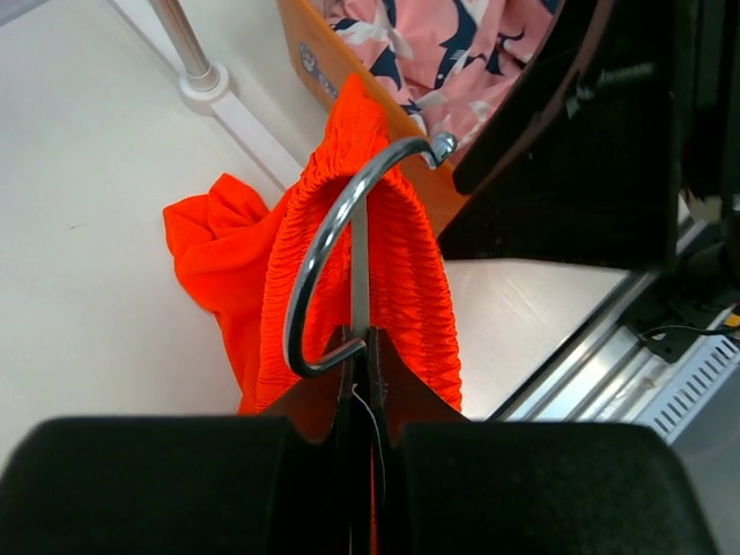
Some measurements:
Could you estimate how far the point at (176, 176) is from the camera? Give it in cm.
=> approximately 49.4 centimetres
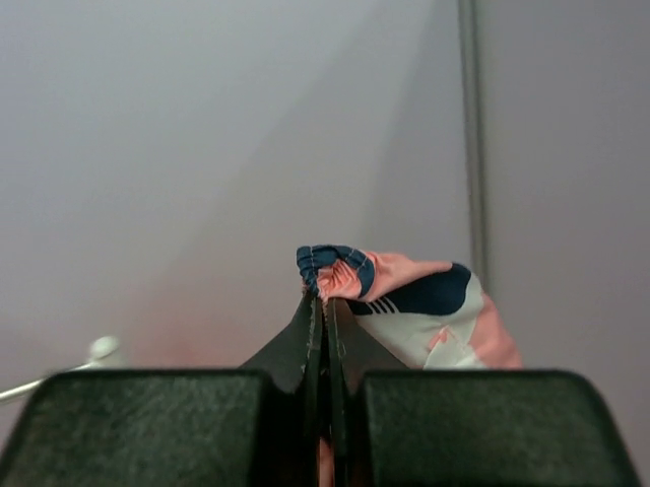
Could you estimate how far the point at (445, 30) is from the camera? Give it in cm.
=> approximately 60.9 centimetres
